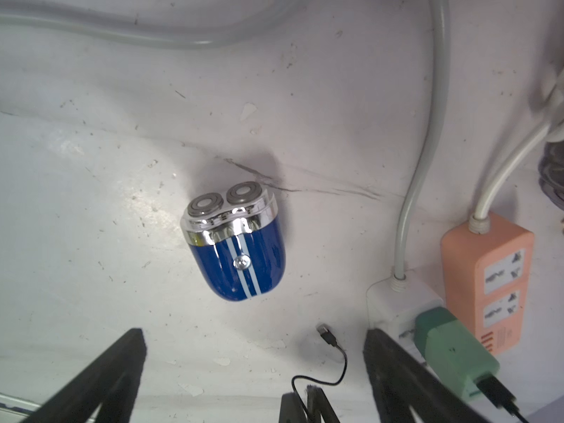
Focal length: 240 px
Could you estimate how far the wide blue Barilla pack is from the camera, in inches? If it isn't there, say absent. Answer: absent
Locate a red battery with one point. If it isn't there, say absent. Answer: absent
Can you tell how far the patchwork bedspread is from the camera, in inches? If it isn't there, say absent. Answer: absent
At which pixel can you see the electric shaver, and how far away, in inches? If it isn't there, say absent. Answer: (237,249), 5.1in
